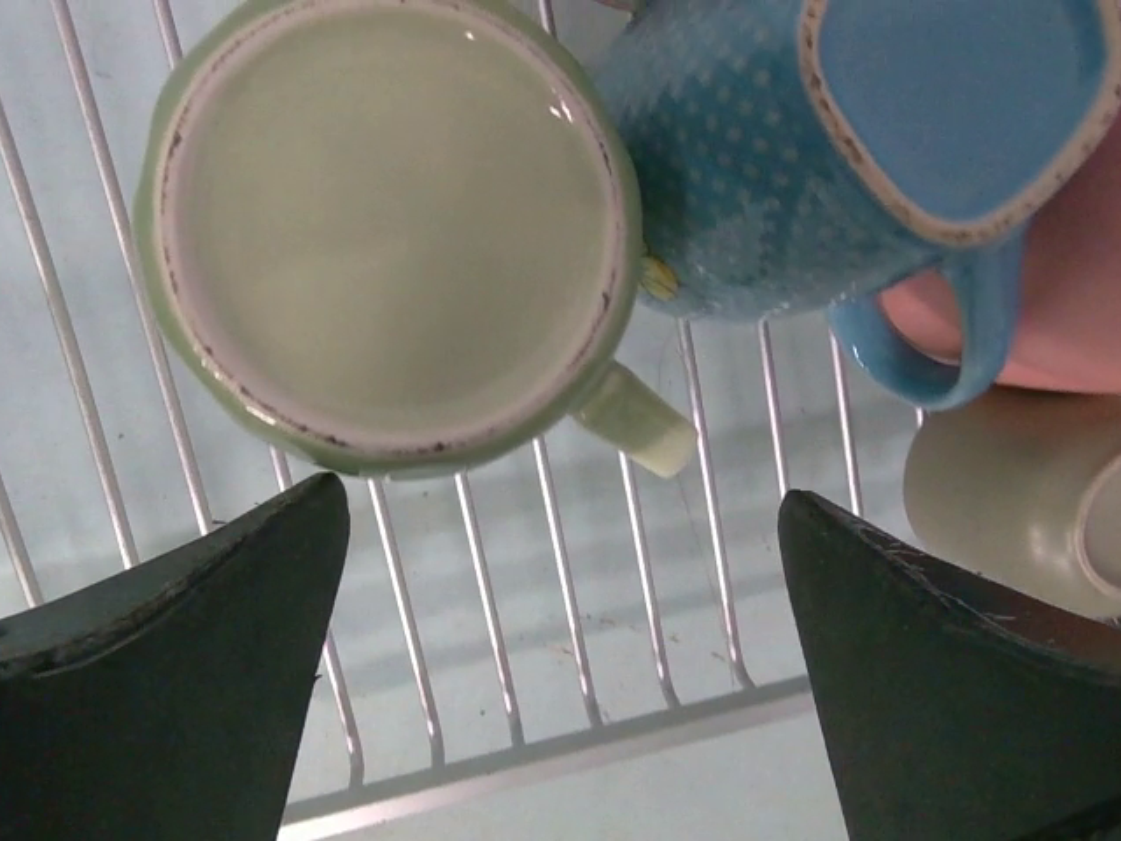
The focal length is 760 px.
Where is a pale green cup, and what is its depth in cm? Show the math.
Position in the image: (389, 228)
Edge pixels: (137, 242), (640, 235)
Size in pixels = sqrt((640 - 137)**2 + (242 - 235)**2) = 503 px
True size ~ 7.8 cm
Depth = focal length * true size / size in pixels = 760 * 7.8 / 503 = 11.8 cm
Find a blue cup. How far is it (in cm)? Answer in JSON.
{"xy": [801, 158], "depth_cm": 11.2}
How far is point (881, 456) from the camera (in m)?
0.28
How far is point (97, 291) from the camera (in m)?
0.23
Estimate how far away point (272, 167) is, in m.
0.11
